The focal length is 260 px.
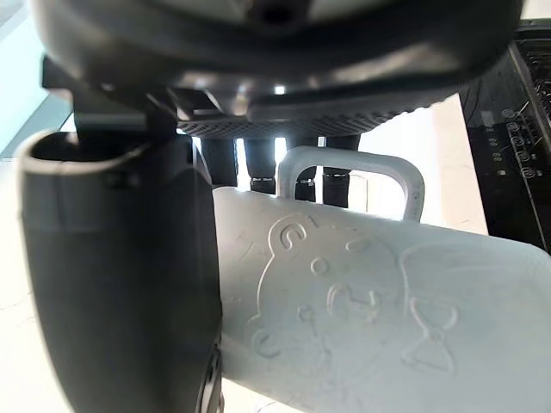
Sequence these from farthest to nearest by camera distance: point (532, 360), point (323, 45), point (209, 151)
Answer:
point (209, 151) → point (532, 360) → point (323, 45)

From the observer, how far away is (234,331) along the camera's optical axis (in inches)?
3.06

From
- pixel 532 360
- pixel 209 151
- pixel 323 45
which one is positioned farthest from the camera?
pixel 209 151

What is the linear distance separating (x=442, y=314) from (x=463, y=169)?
275mm

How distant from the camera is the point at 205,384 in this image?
6.9 cm

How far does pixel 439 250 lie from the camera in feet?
0.269

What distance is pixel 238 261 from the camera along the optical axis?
0.292 ft

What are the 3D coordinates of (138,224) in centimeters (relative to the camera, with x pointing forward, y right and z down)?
(4.7, -2.5, 0.2)

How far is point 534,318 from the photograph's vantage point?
69 millimetres

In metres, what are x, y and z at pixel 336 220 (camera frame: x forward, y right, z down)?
(0.091, 0.020, 0.004)

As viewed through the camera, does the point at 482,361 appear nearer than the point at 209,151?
Yes

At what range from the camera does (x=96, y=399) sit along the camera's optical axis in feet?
0.165

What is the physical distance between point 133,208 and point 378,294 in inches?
2.64

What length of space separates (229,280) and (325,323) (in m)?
0.032

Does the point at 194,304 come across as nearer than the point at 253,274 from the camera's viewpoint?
Yes

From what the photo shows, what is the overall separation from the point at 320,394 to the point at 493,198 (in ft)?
1.037

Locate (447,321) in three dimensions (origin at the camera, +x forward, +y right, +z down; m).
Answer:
(0.070, 0.046, 0.030)

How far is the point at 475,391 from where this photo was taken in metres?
0.063

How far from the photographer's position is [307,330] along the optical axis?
0.245 ft

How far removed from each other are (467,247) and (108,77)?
103mm

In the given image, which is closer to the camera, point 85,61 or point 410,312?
point 85,61

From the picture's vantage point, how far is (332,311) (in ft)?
0.249

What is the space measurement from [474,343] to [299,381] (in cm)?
4.7
